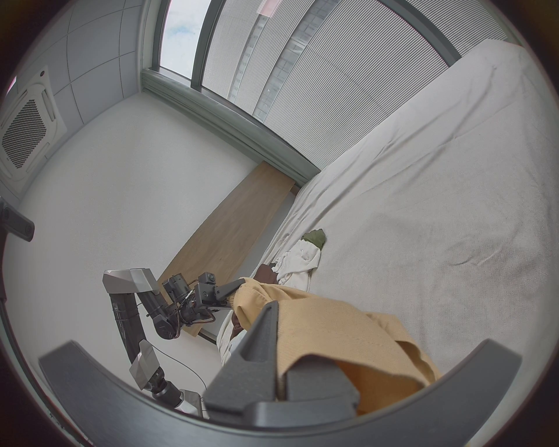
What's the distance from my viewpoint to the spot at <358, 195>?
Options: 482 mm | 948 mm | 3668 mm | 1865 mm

482 mm

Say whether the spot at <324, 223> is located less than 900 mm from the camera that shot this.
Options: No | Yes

Yes

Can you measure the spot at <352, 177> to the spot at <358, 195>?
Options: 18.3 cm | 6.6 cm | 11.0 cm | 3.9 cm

18.3 cm

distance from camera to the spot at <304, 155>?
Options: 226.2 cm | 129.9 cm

129.9 cm

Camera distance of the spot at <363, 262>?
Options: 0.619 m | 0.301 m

0.301 m

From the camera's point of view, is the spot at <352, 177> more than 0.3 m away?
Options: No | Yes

Yes

